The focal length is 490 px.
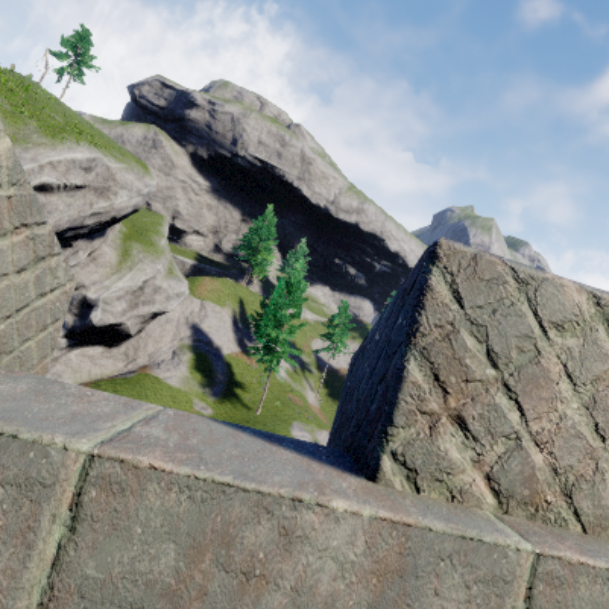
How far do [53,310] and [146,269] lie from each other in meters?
48.0

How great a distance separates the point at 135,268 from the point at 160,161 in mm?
29106

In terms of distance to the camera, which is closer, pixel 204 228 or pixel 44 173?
pixel 44 173

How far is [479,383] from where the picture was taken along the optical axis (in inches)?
71.5

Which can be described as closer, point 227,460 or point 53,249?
point 227,460

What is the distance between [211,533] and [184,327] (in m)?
57.2

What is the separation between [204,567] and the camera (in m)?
1.37

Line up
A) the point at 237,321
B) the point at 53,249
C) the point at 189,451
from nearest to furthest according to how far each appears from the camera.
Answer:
the point at 189,451 → the point at 53,249 → the point at 237,321

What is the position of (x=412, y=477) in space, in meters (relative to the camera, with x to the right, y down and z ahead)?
(0.41, 0.65, 1.77)

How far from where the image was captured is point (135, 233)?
5357 centimetres

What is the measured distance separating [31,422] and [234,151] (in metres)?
75.4

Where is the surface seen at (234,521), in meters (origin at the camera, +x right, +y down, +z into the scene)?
(-0.19, 0.61, 1.38)

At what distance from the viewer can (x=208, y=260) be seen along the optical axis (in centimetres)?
7599

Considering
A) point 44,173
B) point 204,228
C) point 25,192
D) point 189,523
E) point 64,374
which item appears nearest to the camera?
point 189,523

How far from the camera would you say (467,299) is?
72.5 inches

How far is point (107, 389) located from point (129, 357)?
24.4 ft

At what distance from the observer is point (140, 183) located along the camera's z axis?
42.9 m

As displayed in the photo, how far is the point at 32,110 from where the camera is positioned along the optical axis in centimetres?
3811

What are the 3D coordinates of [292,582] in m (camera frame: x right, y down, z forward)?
(-0.03, 0.79, 1.37)

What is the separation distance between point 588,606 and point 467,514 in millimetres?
454

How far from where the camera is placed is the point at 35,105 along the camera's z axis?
3860 centimetres

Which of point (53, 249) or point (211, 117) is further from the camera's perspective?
point (211, 117)

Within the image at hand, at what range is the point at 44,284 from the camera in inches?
103
